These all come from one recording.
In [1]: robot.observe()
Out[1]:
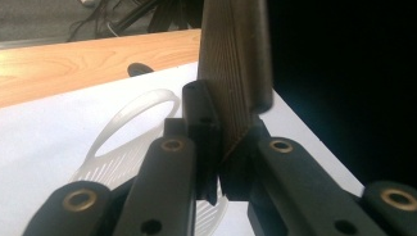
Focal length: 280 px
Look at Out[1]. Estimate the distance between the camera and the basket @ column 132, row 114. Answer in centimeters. The basket @ column 132, row 114 sits about 17.1 cm away.
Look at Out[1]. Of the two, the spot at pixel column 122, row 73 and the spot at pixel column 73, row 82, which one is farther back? I'd go with the spot at pixel column 122, row 73.
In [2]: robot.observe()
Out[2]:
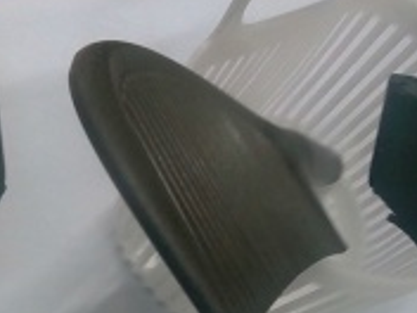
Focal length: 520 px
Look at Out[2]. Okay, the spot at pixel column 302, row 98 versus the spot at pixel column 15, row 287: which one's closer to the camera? The spot at pixel column 15, row 287 is closest.
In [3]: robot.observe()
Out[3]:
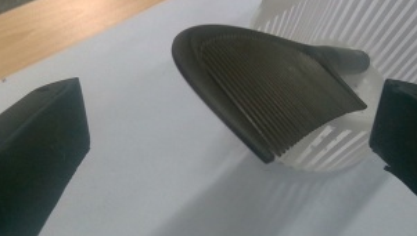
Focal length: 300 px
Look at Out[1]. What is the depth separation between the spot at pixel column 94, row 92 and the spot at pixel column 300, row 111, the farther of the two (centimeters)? Close to 29.3 cm.
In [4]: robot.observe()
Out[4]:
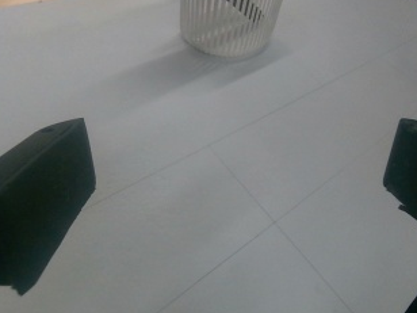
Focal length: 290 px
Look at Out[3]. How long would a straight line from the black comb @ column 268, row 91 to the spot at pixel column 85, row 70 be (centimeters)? Approximately 19.5 cm.
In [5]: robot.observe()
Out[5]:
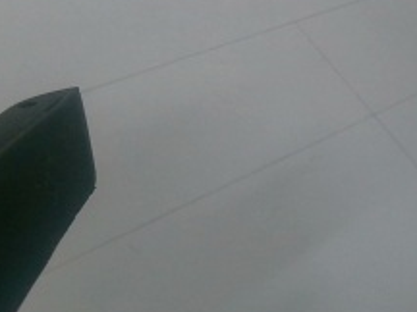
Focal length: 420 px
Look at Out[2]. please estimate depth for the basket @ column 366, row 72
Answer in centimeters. The basket @ column 366, row 72 sits about 23.7 cm away.
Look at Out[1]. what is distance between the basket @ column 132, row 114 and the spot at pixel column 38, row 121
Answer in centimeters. About 17.0 cm.
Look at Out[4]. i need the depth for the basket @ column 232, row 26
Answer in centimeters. Depth: 31.7 cm.
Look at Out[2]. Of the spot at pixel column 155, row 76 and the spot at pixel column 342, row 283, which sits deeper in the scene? The spot at pixel column 342, row 283 sits farther back.
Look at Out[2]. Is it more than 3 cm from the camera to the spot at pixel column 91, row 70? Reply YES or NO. YES
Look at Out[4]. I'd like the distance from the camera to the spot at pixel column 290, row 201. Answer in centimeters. It's about 25.4 cm away.
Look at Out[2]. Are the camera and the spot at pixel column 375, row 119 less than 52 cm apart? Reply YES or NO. YES
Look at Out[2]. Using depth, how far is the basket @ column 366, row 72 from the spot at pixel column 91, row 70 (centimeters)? The distance is about 18.7 cm.
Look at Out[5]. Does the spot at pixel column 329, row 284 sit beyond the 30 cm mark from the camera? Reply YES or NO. NO
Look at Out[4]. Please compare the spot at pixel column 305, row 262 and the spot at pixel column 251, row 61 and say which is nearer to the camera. The spot at pixel column 305, row 262 is closest.
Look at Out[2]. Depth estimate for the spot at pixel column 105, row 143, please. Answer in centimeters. The camera is 6.7 cm from the spot at pixel column 105, row 143.
